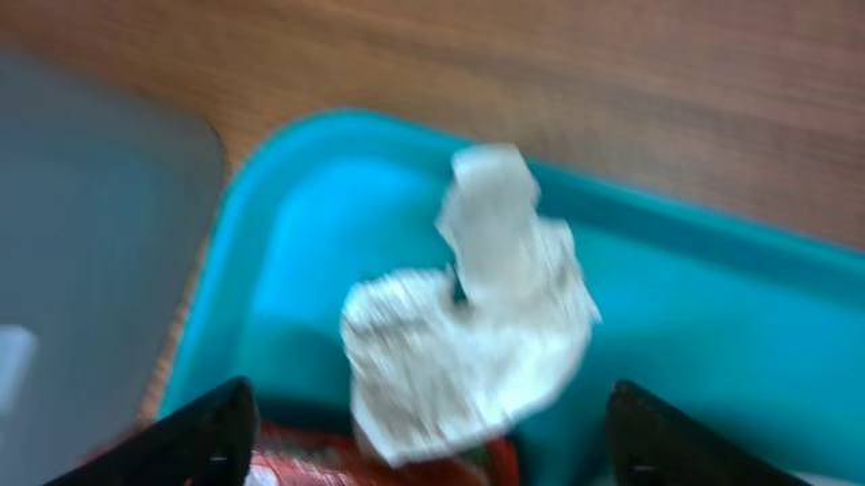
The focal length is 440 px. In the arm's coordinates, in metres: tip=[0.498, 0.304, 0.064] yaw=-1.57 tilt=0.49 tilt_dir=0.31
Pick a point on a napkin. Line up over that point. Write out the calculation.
Napkin: at (466, 324)
Where the gripper would land: (447, 364)
Offset right in the picture ≈ 0.006 m
Offset up in the picture ≈ 0.012 m
Picture right, in the arm's axes = (cos(yaw), sin(yaw)) = (cos(-1.57), sin(-1.57)) = (0.001, -1.000)
Picture up, in the arm's axes = (-sin(yaw), cos(yaw)) = (1.000, 0.001)
Move = offset right × picture right + offset up × picture up = 0.006 × (0.001, -1.000) + 0.012 × (1.000, 0.001) = (0.012, -0.006) m
Goal = tip + move = (0.498, 0.304) + (0.012, -0.006) = (0.510, 0.298) m
Length of the move = √(0.012² + (-0.006)²) = 0.013 m
Already lined up (within 0.02 m)? 0.013 < 0.02, so yes
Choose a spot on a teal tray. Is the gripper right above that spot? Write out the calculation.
Teal tray: at (312, 230)
Where the gripper would land: (447, 364)
Offset right in the picture ≈ -0.058 m
Offset up in the picture ≈ 0.042 m
Picture right, in the arm's axes = (cos(yaw), sin(yaw)) = (cos(-1.57), sin(-1.57)) = (0.001, -1.000)
Picture up, in the arm's axes = (-sin(yaw), cos(yaw)) = (1.000, 0.001)
Move = offset right × picture right + offset up × picture up = -0.058 × (0.001, -1.000) + 0.042 × (1.000, 0.001) = (0.042, 0.058) m
Goal = tip + move = (0.498, 0.304) + (0.042, 0.058) = (0.540, 0.362) m
Length of the move = √(0.042² + 0.058²) = 0.072 m
Lined up (within 0.02 m)? 0.072 ≥ 0.02, so no
